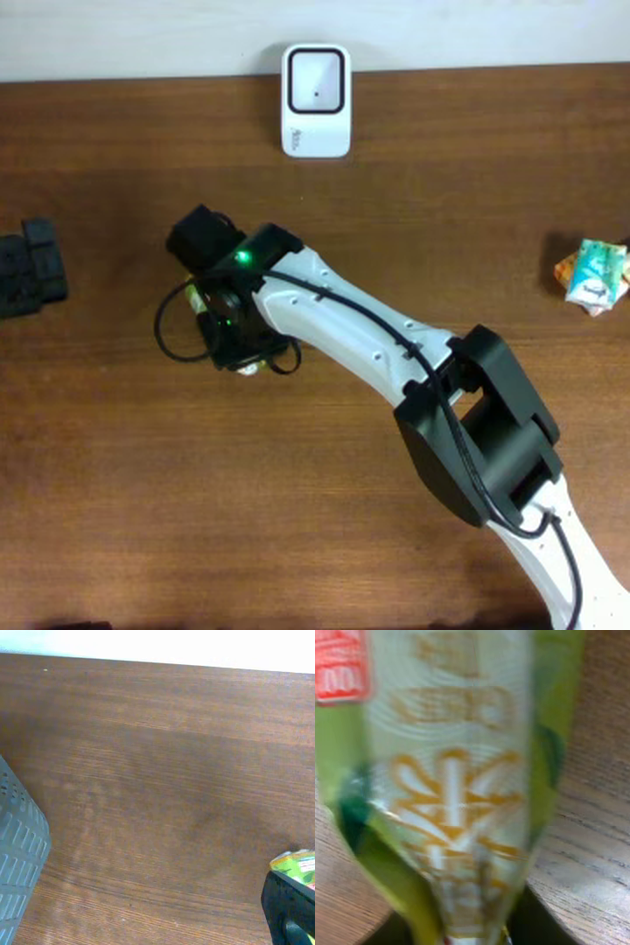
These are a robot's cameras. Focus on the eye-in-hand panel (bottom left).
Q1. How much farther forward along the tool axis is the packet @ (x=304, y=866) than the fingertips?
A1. 17.8 cm or so.

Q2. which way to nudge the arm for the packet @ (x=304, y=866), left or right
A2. I'm going with right.

